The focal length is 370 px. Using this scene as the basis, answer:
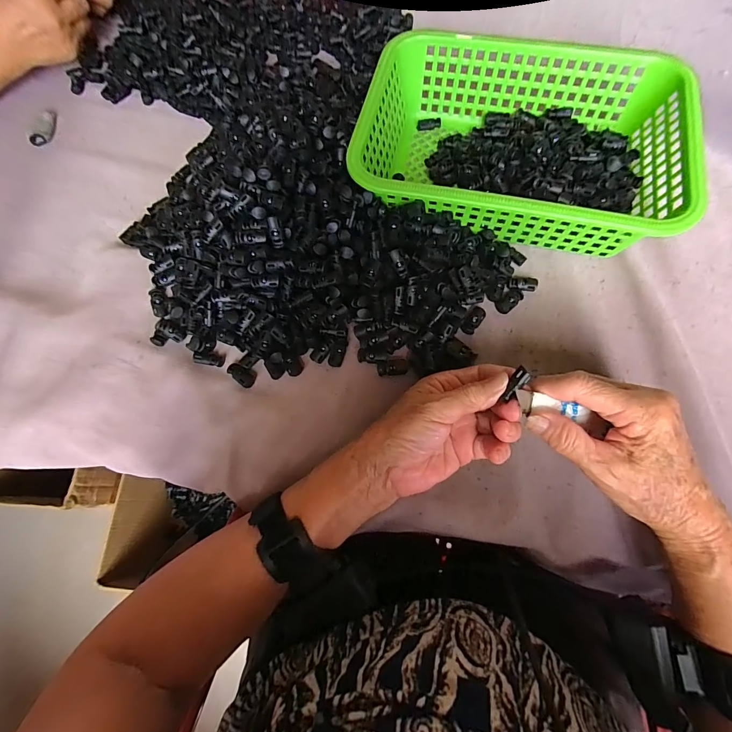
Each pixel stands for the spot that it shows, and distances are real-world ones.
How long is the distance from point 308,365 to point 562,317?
0.245 metres

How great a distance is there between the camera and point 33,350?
347mm

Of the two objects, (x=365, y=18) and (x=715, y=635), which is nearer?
(x=715, y=635)

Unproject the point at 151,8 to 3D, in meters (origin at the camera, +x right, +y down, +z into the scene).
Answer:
(-0.303, -0.505, 0.522)

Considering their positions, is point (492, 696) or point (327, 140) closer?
point (492, 696)

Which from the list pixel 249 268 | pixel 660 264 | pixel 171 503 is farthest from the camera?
pixel 171 503

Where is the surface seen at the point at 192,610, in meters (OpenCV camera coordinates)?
(-0.113, 0.159, 0.240)

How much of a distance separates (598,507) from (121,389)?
16.27 inches

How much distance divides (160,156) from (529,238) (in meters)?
0.458

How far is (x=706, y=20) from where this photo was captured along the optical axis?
0.510m

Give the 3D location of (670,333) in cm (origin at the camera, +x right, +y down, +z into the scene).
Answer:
(27.4, -2.9, 33.2)

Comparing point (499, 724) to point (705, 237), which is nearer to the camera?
point (499, 724)

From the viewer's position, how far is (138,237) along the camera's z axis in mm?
395

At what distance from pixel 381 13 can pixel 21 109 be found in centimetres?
49.2

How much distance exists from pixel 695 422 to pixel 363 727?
0.337 metres

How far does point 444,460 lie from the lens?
0.281 m

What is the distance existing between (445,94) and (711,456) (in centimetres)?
45.1

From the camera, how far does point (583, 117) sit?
0.411m

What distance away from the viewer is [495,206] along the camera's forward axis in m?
0.330

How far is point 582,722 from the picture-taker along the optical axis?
24.5 cm

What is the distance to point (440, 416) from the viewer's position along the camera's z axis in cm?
25.7

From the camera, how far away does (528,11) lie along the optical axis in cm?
53.1

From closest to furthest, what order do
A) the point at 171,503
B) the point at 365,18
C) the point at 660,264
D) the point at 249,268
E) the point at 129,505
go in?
the point at 249,268
the point at 660,264
the point at 365,18
the point at 129,505
the point at 171,503
